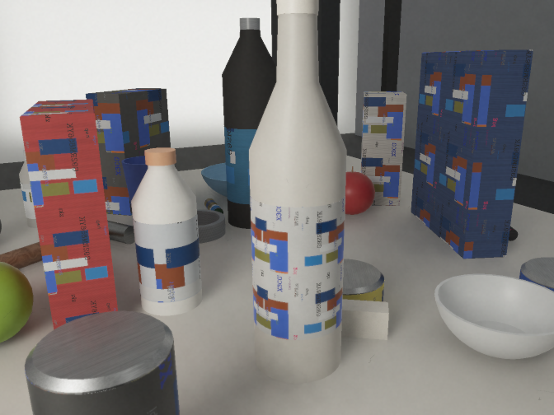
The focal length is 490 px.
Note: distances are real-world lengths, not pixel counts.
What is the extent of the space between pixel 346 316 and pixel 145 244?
0.209 m

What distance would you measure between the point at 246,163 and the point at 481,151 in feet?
1.080

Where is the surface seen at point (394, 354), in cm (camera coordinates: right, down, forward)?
(10.5, 13.2, 43.8)

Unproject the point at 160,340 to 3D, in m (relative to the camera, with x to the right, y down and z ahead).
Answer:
(-0.062, 0.071, 0.264)

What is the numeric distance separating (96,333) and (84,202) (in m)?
0.207

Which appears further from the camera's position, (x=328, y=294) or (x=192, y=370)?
(x=192, y=370)

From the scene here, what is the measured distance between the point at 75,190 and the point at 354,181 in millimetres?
469

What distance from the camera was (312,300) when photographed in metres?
0.381

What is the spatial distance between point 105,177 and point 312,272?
0.568 metres

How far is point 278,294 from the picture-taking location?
38.3cm

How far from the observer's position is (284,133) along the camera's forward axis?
35.2cm

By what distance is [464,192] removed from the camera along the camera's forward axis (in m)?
0.632

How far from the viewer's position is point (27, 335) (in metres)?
0.481

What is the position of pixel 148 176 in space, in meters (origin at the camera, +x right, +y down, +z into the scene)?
(-0.126, -0.030, 0.490)

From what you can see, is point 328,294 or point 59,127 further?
point 59,127

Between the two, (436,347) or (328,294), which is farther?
(436,347)

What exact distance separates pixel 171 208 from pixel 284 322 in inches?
6.66

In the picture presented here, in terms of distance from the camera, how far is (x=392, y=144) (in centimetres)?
84.9

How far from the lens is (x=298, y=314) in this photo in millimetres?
384

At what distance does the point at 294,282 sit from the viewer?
0.376 metres

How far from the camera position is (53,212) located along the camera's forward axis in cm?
44.4
